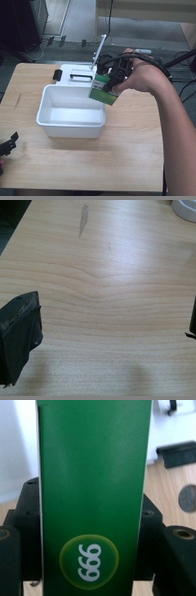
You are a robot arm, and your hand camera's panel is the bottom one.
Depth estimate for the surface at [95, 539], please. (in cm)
I'd say 7.5 cm.
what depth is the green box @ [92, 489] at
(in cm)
That's 6.9 cm.
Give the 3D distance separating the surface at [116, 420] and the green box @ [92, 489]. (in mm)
Somewhere around 20 mm.
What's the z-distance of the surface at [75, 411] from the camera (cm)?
Its depth is about 6.1 cm.
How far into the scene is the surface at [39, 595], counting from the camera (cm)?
Estimated at 35.6 cm.
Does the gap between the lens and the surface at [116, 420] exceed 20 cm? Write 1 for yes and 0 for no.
0
